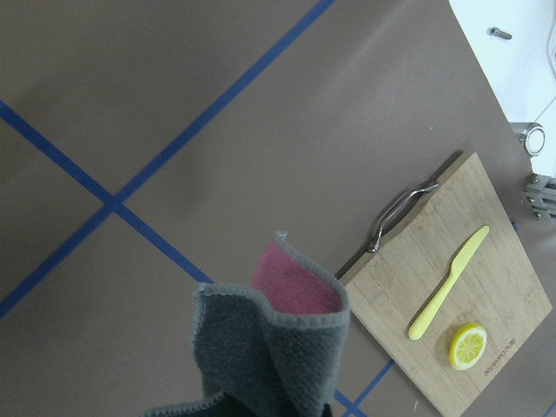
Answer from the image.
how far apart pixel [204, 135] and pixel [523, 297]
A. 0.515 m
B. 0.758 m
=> A.
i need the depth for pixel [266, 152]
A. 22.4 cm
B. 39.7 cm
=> B.
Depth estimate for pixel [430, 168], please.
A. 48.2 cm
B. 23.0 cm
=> A.
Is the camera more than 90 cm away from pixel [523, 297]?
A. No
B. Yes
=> A.
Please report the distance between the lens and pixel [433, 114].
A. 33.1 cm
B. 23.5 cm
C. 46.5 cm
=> C.
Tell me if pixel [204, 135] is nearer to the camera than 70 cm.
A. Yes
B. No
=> A.
